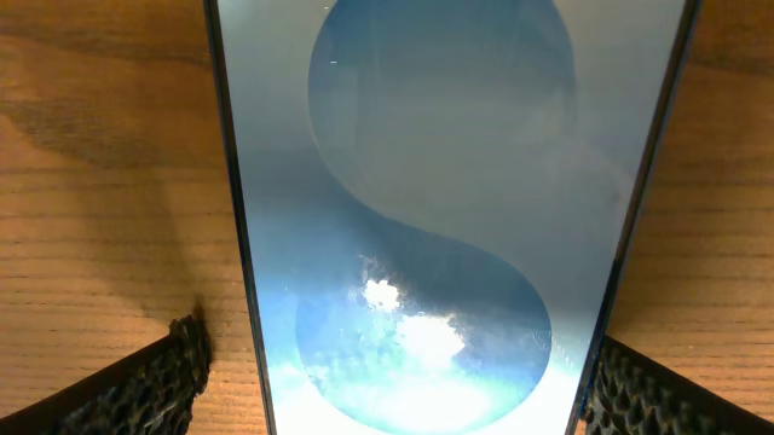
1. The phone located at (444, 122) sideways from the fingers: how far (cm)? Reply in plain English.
Lining my fingers up with the phone takes a sideways move of 1.0 centimetres right.
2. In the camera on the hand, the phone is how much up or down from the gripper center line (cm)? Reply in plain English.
On the wrist cam picture, the phone is away from where the fingers aim, vertically, by 5.7 centimetres up.
